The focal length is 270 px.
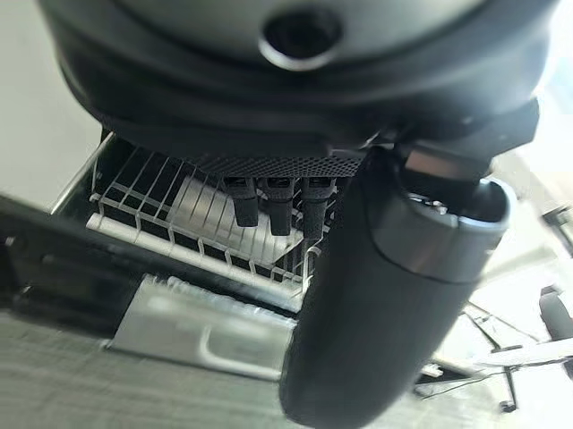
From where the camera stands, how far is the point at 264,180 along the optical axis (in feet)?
0.480

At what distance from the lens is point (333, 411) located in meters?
0.086

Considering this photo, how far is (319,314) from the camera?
0.252ft

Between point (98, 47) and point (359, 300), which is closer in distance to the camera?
point (98, 47)

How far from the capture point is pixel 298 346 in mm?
88

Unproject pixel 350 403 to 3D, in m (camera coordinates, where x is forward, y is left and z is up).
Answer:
(0.084, -0.016, -0.055)

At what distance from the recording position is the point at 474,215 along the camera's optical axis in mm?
62

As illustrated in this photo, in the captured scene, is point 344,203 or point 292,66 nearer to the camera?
point 292,66

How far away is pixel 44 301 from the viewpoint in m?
0.283

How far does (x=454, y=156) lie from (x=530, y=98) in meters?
0.016

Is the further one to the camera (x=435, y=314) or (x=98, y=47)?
(x=435, y=314)

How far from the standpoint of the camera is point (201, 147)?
60 millimetres

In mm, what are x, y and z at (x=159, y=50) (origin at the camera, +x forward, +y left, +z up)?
(44, 23, 29)

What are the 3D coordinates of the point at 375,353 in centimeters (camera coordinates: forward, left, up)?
(7.3, -2.0, -3.4)

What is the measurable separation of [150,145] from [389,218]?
5.6 cm

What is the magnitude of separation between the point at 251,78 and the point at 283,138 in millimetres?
13

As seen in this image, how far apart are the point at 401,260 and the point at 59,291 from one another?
299 millimetres

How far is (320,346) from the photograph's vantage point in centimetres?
7.8

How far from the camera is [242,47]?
44mm

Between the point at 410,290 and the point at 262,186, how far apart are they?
0.368 ft

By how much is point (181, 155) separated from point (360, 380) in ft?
0.255
